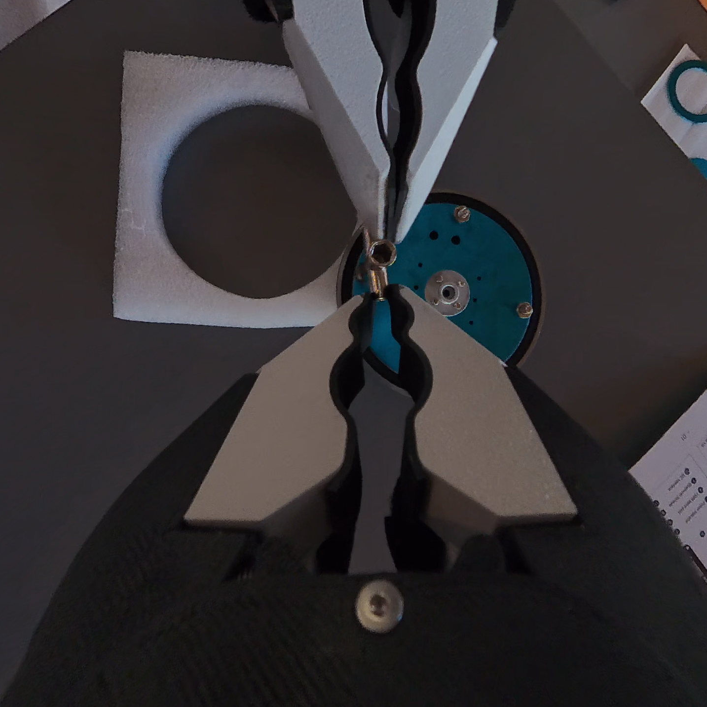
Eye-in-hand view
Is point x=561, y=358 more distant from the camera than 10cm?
Yes

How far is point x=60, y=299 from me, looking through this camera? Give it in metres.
0.190m

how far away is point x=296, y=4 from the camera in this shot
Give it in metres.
0.093m

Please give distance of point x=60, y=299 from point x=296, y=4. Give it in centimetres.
16.2cm

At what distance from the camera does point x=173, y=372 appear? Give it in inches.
7.6in

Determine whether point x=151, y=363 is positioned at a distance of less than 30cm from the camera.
Yes

